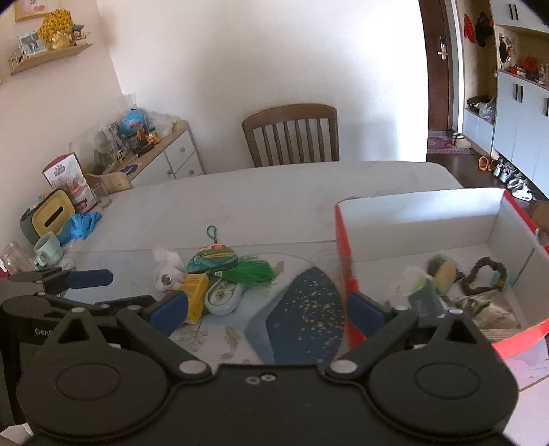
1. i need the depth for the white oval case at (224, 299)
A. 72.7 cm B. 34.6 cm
B. 34.6 cm
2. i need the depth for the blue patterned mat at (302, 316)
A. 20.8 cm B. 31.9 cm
B. 31.9 cm
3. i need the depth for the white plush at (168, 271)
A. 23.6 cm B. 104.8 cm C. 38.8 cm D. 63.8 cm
C. 38.8 cm
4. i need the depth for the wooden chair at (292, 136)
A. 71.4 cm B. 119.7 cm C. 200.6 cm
B. 119.7 cm
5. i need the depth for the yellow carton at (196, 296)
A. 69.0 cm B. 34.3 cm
B. 34.3 cm
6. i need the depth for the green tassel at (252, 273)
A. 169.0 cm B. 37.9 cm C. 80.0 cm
B. 37.9 cm
